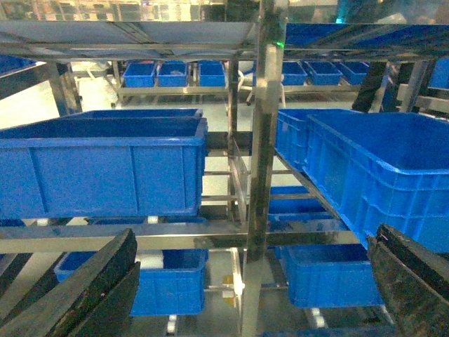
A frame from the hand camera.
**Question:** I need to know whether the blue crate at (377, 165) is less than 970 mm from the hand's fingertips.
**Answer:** Yep

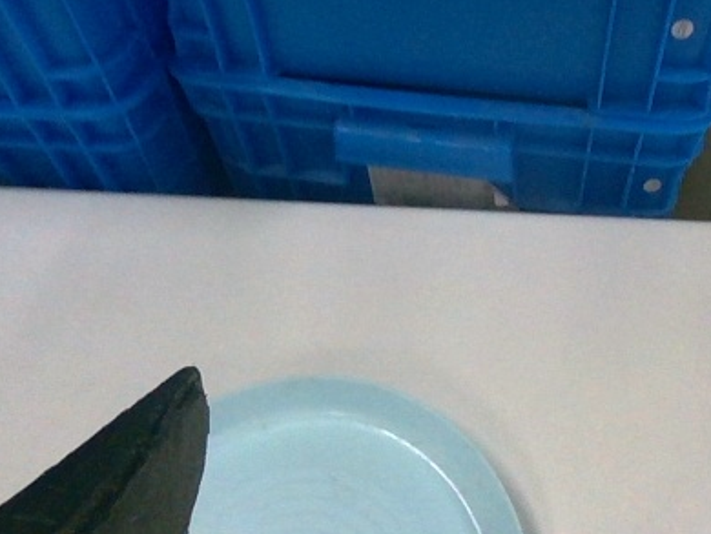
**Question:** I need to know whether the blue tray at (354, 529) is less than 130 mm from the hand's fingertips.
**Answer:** Nope

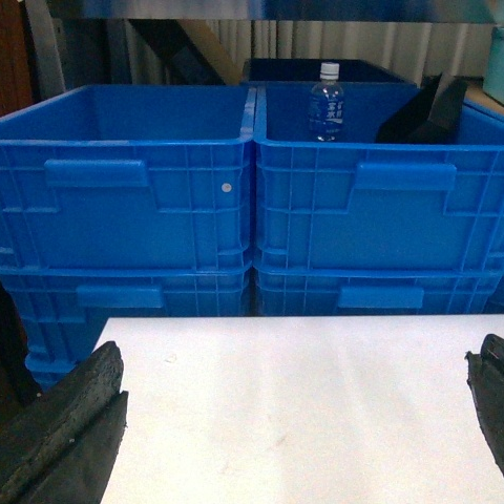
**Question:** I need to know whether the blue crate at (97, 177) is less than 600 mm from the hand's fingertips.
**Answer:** Yep

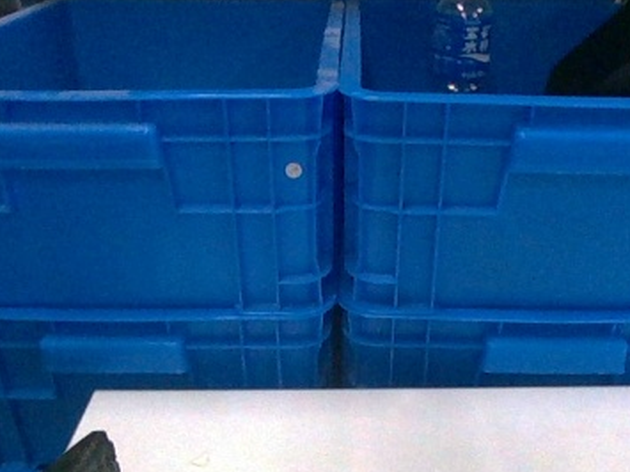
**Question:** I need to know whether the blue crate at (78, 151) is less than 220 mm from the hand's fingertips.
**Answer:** Nope

